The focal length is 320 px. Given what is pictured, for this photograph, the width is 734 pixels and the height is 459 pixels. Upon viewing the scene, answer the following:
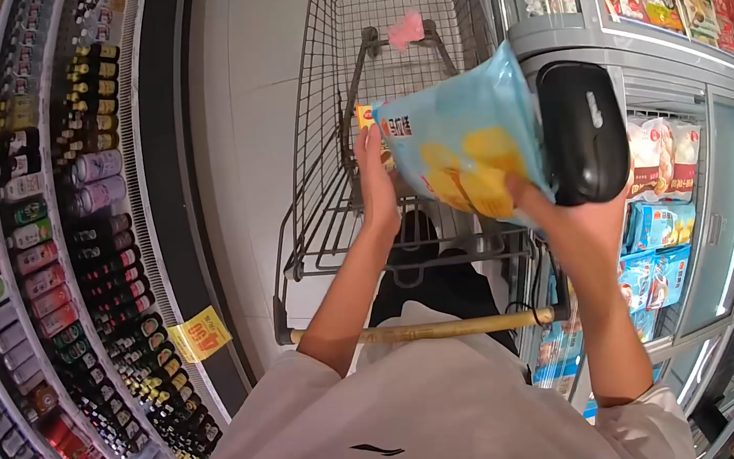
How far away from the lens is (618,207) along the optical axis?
0.583 feet

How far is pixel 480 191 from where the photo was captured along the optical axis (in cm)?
26.1

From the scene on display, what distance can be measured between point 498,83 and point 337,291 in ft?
0.978

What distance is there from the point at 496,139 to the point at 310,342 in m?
0.317

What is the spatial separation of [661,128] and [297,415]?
1097mm

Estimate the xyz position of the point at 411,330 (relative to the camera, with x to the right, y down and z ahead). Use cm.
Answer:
(6.9, 16.4, 49.6)

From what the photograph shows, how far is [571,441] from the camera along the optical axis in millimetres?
207

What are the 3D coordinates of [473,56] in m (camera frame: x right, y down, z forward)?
(0.280, -0.472, 0.738)

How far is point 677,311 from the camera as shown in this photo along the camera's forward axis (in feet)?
2.459

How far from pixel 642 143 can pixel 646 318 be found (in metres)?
0.751

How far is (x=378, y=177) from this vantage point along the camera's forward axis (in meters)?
0.376

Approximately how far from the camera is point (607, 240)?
0.181 m

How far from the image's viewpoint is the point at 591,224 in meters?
0.182

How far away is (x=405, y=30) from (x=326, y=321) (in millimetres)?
823

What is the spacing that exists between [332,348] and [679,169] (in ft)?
3.591

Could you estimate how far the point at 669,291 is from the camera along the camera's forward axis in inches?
29.15

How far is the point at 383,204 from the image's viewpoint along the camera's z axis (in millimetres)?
380

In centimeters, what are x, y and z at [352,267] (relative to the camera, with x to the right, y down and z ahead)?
(-1.8, 4.6, 38.6)
